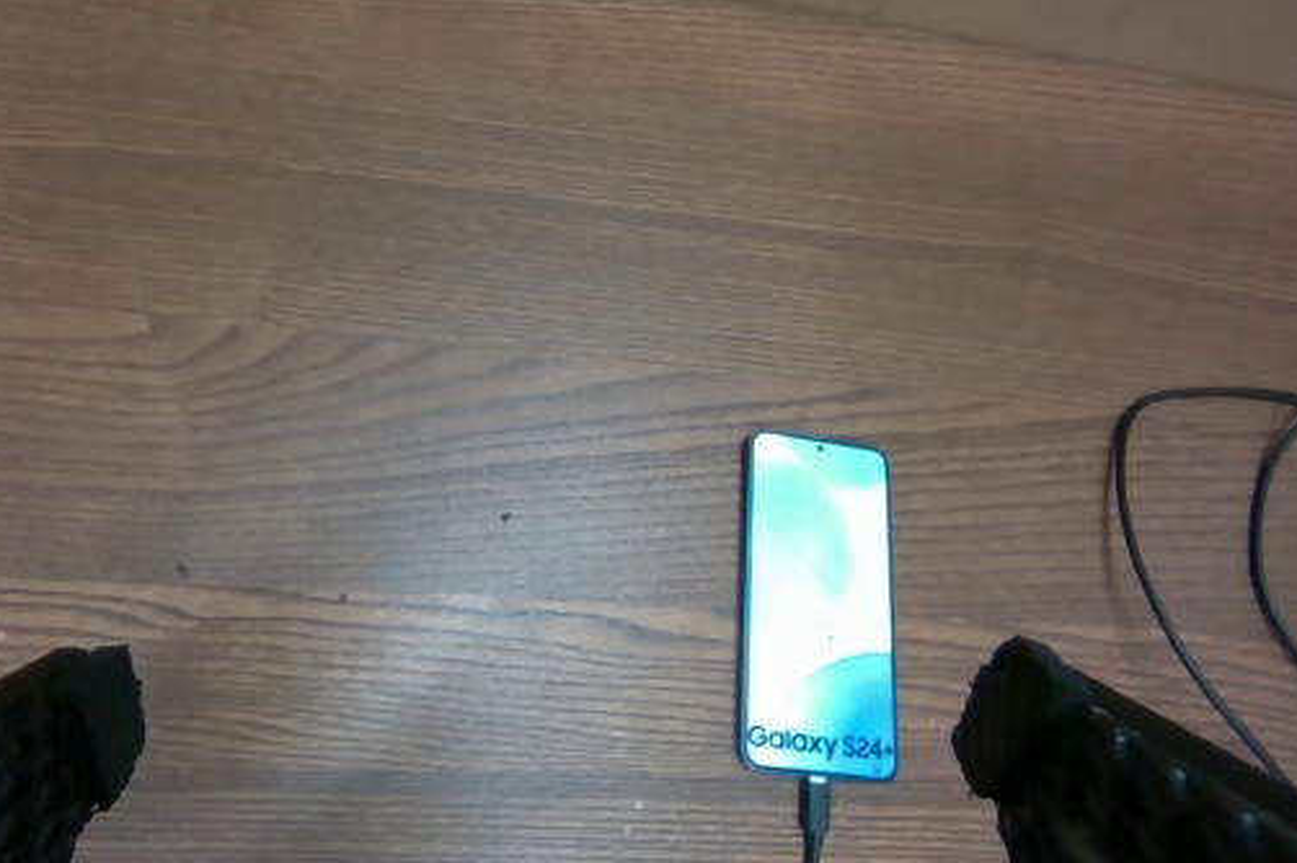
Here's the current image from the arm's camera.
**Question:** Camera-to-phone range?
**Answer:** around 388 millimetres

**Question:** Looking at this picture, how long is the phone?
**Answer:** around 156 millimetres

